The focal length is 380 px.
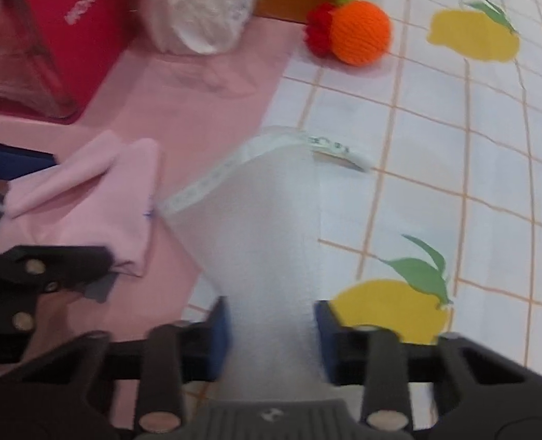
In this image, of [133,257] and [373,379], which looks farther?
[133,257]

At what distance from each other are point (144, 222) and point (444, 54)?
0.764 feet

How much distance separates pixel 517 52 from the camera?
256 millimetres

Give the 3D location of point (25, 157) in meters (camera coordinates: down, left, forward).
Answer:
(-0.031, 0.123, 0.166)

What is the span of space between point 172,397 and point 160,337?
3.1cm

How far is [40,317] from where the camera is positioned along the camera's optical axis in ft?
0.54

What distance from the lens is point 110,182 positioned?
184 mm

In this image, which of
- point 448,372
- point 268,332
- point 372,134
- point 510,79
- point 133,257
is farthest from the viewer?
point 510,79

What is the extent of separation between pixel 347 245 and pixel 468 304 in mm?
69

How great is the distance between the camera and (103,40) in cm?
21.2

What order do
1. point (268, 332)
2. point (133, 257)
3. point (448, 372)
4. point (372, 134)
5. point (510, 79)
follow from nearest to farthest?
1. point (448, 372)
2. point (268, 332)
3. point (133, 257)
4. point (372, 134)
5. point (510, 79)

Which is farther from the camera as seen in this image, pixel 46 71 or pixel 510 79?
pixel 510 79

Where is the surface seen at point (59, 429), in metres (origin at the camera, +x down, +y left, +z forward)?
(0.033, 0.034, 0.049)

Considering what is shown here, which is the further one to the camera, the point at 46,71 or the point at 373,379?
the point at 46,71

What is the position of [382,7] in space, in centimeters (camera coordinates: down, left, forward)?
(-16.9, -8.8, 26.8)

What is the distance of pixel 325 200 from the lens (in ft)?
0.64

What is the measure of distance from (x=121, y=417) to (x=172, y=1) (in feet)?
0.67

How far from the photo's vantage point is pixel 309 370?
0.466 feet

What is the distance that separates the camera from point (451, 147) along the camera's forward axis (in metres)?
0.21

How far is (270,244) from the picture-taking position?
0.15m

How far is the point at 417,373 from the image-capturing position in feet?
0.28

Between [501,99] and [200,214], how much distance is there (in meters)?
0.22

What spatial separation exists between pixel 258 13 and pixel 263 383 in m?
0.24
